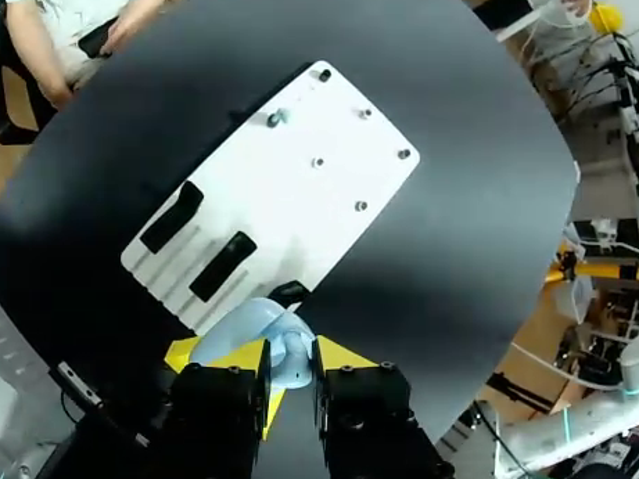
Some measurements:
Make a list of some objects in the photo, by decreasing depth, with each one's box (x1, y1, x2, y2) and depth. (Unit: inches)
black plastic part: [487, 372, 553, 414], 28.6 in
black plastic part: [268, 281, 310, 309], 9.6 in
black plastic part: [190, 231, 258, 302], 9.2 in
black plastic part: [140, 181, 204, 253], 9.0 in

